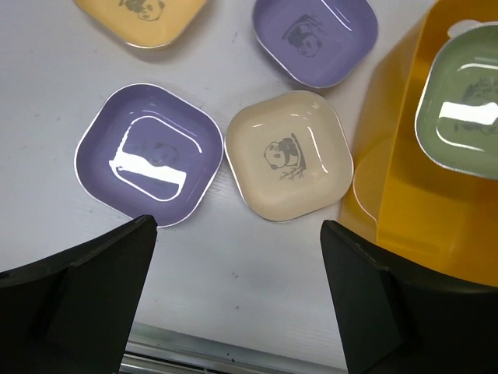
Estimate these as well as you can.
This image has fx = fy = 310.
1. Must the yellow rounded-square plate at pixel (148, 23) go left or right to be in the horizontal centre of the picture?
Right.
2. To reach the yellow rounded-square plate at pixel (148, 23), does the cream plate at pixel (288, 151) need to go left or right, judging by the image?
Left.
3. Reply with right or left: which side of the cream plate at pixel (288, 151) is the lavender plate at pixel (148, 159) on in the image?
Left.
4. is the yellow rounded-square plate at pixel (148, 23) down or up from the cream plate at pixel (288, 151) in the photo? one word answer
Up.
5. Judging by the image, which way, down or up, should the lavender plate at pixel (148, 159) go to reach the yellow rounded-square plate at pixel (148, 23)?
Up.
